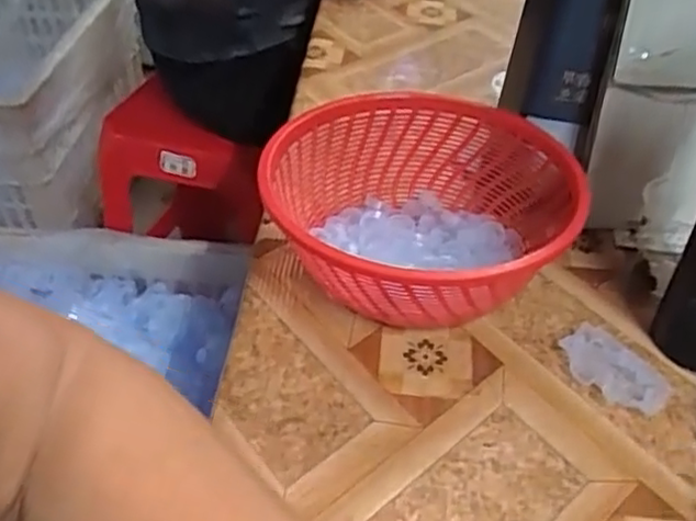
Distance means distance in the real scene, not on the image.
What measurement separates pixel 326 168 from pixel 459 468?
0.259m

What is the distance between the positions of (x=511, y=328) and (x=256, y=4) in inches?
26.11

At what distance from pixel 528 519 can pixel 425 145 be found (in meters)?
0.297

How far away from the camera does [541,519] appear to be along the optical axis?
362 millimetres

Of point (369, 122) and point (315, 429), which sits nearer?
point (315, 429)

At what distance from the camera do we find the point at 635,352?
446mm

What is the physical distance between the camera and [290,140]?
49.7 centimetres

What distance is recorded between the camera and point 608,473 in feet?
1.254

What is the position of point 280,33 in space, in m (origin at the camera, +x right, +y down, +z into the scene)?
(-0.091, -0.309, 1.004)

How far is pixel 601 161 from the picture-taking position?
1.668 feet

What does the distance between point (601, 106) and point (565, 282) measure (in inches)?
4.86

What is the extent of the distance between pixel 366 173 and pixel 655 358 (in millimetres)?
254

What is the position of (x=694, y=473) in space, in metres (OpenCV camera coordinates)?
(0.192, 0.118, 0.382)

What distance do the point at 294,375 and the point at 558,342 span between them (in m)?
0.167

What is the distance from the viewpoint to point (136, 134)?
112.6 centimetres

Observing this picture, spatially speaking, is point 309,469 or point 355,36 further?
point 355,36

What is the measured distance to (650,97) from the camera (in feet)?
1.567

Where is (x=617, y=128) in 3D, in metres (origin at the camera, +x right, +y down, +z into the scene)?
(0.189, -0.092, 0.495)

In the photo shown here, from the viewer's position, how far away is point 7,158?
1.391 m

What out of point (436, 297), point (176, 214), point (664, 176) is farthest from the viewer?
point (176, 214)

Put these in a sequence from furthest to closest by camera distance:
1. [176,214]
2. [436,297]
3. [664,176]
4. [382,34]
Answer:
[176,214] → [382,34] → [664,176] → [436,297]

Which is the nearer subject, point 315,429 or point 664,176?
point 315,429

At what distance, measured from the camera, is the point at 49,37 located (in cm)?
187.1
